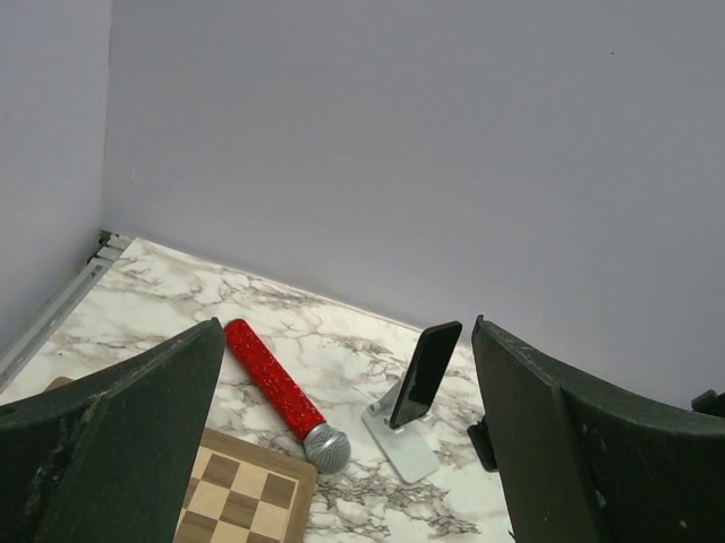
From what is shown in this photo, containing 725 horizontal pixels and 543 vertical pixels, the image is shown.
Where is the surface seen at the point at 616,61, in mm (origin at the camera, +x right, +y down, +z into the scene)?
(309, -265, 539)

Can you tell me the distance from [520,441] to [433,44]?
54.0 cm

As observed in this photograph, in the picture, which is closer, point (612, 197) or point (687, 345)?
point (612, 197)

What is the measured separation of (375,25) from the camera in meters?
0.53

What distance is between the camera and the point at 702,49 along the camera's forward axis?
20.83 inches

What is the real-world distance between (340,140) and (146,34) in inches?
10.54

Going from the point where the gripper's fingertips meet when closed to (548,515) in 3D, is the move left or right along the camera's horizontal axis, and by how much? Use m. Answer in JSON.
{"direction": "right", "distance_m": 0.044}

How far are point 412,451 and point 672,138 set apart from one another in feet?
1.79

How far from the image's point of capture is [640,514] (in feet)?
0.21

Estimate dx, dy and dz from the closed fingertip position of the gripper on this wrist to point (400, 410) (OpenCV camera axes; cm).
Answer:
(4.9, 14.3, 38.9)

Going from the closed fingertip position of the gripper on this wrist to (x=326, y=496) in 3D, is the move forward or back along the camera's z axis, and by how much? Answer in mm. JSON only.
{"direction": "forward", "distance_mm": 346}

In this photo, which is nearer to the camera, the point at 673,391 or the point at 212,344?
the point at 212,344

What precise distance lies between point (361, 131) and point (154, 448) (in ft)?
1.81

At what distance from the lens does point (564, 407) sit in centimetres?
8.3

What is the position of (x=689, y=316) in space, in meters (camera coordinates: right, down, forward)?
(0.570, 0.069, 0.772)

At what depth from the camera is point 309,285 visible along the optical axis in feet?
2.48

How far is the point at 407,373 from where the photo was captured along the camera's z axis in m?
0.52

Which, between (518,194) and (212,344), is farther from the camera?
(518,194)

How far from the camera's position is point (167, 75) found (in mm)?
564

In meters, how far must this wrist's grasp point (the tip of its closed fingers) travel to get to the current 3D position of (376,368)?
0.54

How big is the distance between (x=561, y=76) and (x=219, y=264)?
0.56 metres

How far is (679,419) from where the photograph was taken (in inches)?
2.66

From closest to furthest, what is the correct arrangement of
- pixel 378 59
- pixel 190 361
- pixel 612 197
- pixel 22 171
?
pixel 190 361 < pixel 22 171 < pixel 378 59 < pixel 612 197

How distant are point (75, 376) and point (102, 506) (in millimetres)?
490

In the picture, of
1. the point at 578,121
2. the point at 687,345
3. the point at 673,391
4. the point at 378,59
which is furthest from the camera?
the point at 673,391

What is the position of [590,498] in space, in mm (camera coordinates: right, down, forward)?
(38, 37, 73)

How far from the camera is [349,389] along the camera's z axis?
24.61 inches
